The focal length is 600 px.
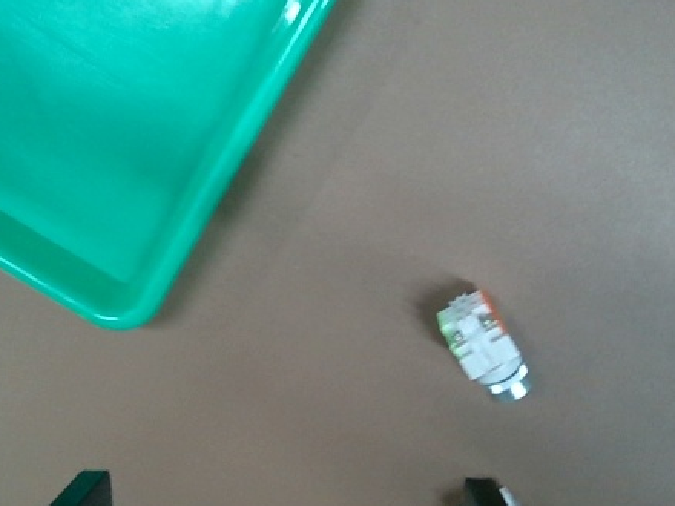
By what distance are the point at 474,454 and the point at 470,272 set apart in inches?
5.01

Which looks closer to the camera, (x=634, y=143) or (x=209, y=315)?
(x=634, y=143)

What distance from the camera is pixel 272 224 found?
34.6cm

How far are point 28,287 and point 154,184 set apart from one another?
0.363ft

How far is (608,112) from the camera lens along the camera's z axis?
31.9 centimetres

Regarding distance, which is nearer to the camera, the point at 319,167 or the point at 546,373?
the point at 319,167

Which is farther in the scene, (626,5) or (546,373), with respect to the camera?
(546,373)

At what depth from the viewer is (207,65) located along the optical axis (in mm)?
321

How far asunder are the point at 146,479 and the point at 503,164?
315 mm

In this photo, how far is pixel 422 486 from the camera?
15.55 inches

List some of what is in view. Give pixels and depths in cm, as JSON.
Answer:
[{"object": "green tray", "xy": [62, 98], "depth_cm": 33.1}, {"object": "white-grey button", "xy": [482, 341], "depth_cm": 32.2}]

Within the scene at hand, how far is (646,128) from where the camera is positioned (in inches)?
12.62

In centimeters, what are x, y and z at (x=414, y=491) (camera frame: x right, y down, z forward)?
(5.3, 16.2, 39.6)

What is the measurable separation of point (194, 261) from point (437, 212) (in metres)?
0.146

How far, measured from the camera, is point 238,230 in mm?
349

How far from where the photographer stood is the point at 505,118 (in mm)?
323

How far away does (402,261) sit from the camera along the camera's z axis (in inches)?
13.75

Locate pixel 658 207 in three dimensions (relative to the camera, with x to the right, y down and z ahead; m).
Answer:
(0.178, -0.025, 0.333)
